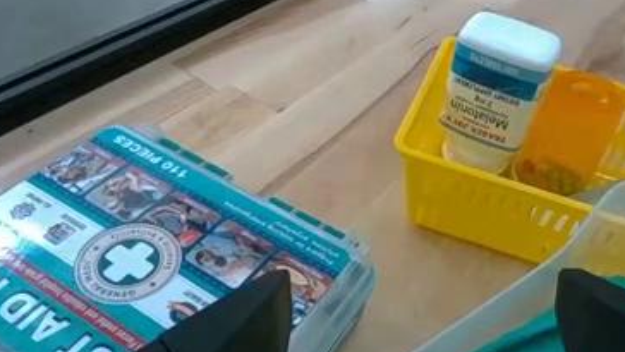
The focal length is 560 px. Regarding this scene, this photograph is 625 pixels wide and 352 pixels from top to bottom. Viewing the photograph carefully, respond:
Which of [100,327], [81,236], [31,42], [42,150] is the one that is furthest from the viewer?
[31,42]

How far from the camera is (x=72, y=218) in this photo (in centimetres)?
21.8

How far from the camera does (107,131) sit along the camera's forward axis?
0.26 meters

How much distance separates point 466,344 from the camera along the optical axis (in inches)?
8.38

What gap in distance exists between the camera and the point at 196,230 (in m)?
0.22

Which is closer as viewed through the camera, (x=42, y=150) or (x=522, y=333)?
(x=522, y=333)

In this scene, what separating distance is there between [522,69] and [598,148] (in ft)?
0.24

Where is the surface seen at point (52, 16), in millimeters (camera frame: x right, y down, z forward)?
(-854, -528, 1965)

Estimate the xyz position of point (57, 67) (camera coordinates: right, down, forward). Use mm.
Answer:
(-148, -63, 346)

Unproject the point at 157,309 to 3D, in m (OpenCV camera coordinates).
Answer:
(-0.051, 0.045, 0.190)

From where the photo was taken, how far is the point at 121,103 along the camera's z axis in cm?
34.5

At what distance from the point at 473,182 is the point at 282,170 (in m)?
0.11

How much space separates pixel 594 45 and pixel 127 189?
38.1 cm

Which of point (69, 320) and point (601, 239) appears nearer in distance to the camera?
point (69, 320)

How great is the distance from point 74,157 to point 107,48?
14.0 centimetres

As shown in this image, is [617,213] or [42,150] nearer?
[617,213]

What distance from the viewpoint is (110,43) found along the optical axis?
0.37 metres

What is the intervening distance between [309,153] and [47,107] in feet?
0.50

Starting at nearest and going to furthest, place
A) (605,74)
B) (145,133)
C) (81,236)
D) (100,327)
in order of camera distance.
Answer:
1. (100,327)
2. (81,236)
3. (145,133)
4. (605,74)

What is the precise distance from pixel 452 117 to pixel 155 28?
0.21 m

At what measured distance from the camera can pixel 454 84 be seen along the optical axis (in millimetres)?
277

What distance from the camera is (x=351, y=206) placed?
29.3 centimetres

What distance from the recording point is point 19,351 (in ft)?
0.59
